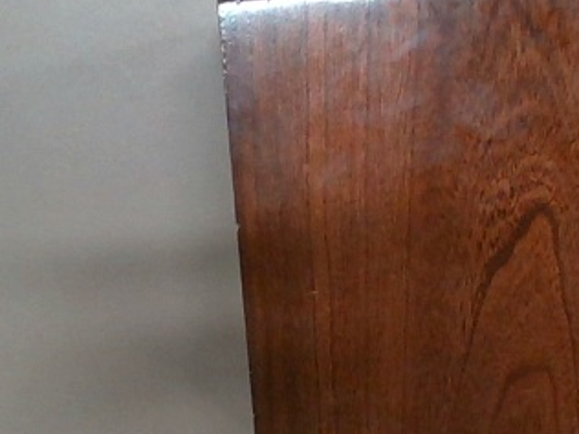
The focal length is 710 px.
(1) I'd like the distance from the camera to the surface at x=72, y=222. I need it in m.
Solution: Approximately 0.564 m.
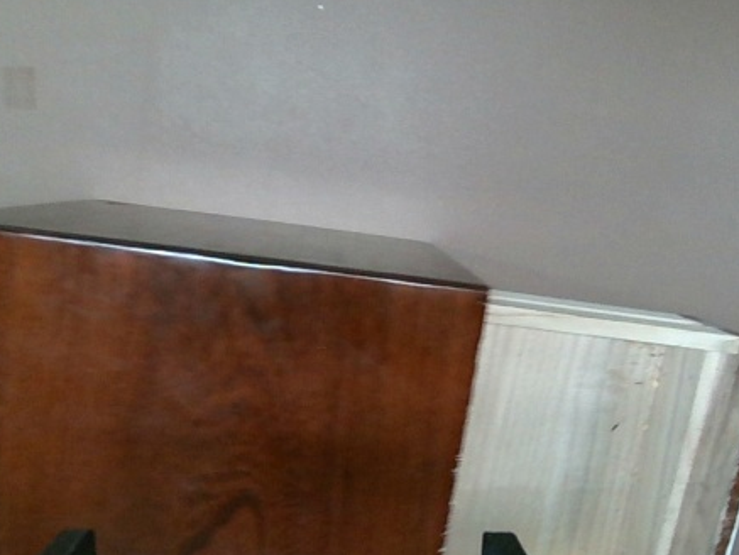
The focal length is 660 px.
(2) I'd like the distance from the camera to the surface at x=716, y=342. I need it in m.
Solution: Approximately 0.364 m.
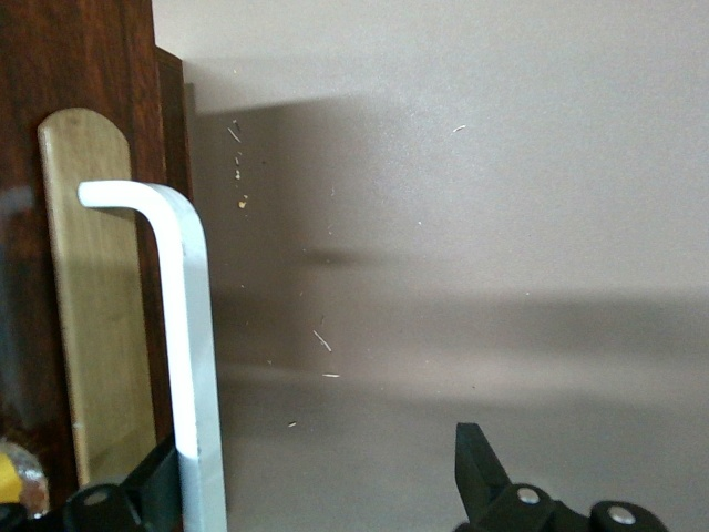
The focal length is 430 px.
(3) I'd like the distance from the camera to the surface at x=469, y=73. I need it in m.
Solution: Approximately 0.228 m.
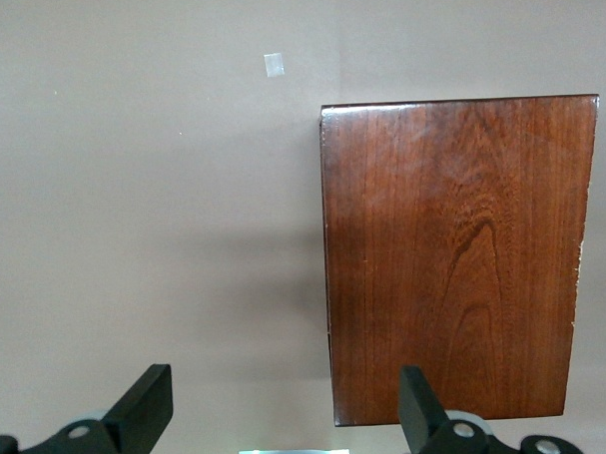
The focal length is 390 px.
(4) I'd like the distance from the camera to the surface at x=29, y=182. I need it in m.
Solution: Approximately 0.588 m.
